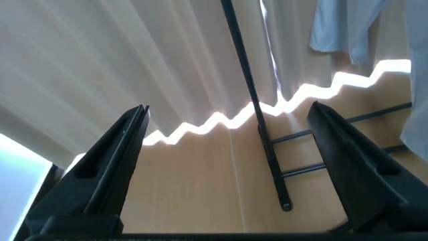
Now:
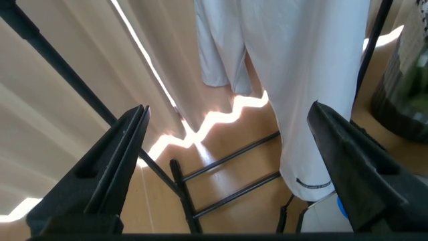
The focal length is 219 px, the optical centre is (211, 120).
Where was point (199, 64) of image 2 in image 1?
[311, 26]
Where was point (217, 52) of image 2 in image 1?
[337, 10]
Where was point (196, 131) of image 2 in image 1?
[287, 100]
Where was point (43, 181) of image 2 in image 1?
[148, 123]
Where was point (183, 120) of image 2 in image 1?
[278, 86]
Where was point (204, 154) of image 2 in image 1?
[294, 122]
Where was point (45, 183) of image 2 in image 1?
[149, 125]
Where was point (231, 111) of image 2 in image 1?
[329, 86]
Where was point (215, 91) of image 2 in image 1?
[319, 59]
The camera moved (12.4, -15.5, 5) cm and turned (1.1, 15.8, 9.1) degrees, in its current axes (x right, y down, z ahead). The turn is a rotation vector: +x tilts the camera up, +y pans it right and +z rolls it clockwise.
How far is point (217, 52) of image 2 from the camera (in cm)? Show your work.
Same point in image 1: (337, 10)
Lens distortion: small
Without the rotation = (337, 10) rotated by (-1.1, -15.8, -9.1) degrees = (250, 13)
Parallax in y = 13 − 52 = -39 px
Pixels from centre = 13 − 120 = -107 px
Depth = (focal length × move down − pixels from centre × move ahead) ÷ parallax = (219 × (-15.5) − (-107) × 5) ÷ (-39) = (-3394.5 − (-535)) ÷ (-39) = -2859.5 ÷ (-39) = 73.3 cm
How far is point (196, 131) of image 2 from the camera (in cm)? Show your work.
Same point in image 1: (287, 100)
Lens distortion: small
Without the rotation = (287, 100) rotated by (-1.1, -15.8, -9.1) degrees = (220, 99)
Parallax in y = 99 − 131 = -32 px
Pixels from centre = 99 − 120 = -21 px
Depth = (focal length × move down − pixels from centre × move ahead) ÷ parallax = (219 × (-15.5) − (-21) × 5) ÷ (-32) = (-3394.5 − (-105)) ÷ (-32) = -3289.5 ÷ (-32) = 102.8 cm
